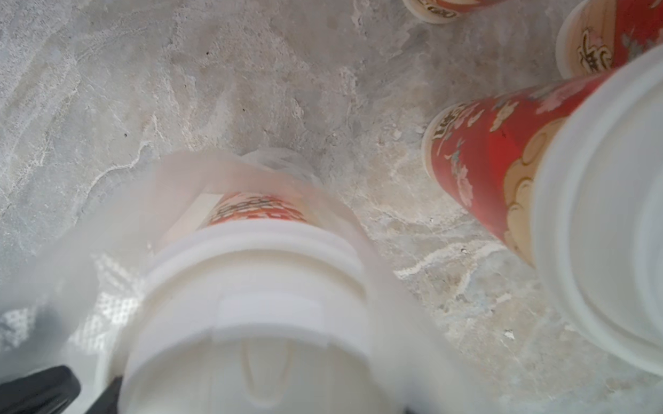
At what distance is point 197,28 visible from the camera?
0.814 feet

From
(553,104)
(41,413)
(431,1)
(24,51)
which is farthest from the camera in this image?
(24,51)

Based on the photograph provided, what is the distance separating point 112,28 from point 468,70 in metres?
0.262

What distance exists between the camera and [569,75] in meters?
0.267

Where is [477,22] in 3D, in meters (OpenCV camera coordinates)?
(0.097, -0.119, 0.263)

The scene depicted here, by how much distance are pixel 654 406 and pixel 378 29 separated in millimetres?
347

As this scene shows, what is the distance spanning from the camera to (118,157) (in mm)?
263

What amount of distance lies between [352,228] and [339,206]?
1.8cm

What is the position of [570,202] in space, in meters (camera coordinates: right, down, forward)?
(0.063, -0.002, 0.111)

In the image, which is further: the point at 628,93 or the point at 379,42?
the point at 379,42

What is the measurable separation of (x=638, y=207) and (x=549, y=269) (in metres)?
0.027

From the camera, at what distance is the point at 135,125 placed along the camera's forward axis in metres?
0.259

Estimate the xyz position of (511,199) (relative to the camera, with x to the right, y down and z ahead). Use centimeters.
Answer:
(6.2, -0.3, 14.1)

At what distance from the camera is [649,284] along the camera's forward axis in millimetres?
105

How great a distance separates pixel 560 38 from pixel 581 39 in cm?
2.3

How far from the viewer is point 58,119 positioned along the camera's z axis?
0.253 m

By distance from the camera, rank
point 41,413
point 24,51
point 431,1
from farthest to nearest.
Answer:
point 24,51, point 431,1, point 41,413

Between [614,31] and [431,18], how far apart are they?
93 mm

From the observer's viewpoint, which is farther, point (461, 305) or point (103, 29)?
point (461, 305)

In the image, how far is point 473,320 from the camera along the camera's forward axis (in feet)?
1.023

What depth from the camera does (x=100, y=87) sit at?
9.87 inches

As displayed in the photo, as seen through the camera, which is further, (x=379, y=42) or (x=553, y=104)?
(x=379, y=42)

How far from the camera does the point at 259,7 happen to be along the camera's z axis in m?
0.249
